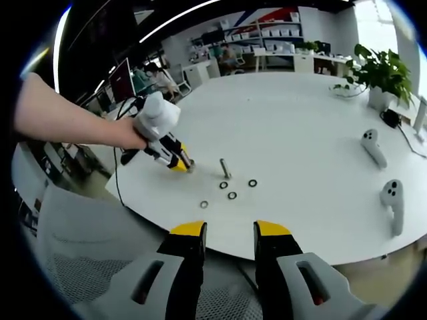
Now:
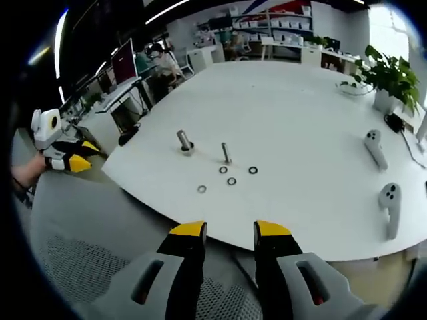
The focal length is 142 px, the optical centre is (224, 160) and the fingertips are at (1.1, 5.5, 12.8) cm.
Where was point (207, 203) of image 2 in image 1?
[210, 217]
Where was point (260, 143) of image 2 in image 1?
[258, 155]
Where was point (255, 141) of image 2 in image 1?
[253, 153]
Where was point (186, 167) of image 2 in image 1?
[187, 184]
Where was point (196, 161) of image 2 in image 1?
[196, 177]
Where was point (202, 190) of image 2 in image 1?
[204, 205]
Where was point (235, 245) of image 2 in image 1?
[239, 256]
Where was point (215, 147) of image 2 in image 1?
[214, 163]
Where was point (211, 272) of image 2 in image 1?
[217, 282]
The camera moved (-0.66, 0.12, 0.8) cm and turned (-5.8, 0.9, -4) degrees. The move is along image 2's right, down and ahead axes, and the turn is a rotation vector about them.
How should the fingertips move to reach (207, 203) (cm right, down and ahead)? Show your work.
Match in image 1: (210, 217)
Lens distortion: small
With the camera's turn undone = (210, 217) rotated by (5.8, -0.9, 4) degrees = (205, 200)
Shift in y = 200 − 203 = -3 px, too small to triangulate
Depth ≈ 26.3 cm
Right of the camera = (x − centre x) × depth / focal length = (207 − 224) × 26.3 / 142 = -3.1 cm
Down from the camera = (y − centre y) × depth / focal length = (203 − 160) × 26.3 / 142 = 8.0 cm
Offset = (right, down, depth) − fingertips = (-3.1, 8.0, 26.3) − (1.1, 5.5, 12.8) = (-4.2, 2.5, 13.5) cm
Would closing now pinch that exact spot? no
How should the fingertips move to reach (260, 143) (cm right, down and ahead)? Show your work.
Match in image 1: (258, 155)
Lens distortion: small
With the camera's turn undone = (258, 155) rotated by (5.8, -0.9, 4) degrees = (257, 143)
Shift in x = 257 − 260 = -3 px, too small to triangulate
Depth ≈ 33.2 cm
Right of the camera ≈ 8.7 cm
Down from the camera ≈ -4.1 cm
Offset = (right, down, depth) − fingertips = (8.7, -4.1, 33.2) − (1.1, 5.5, 12.8) = (7.6, -9.6, 20.4) cm
Would closing now pinch that exact spot? no
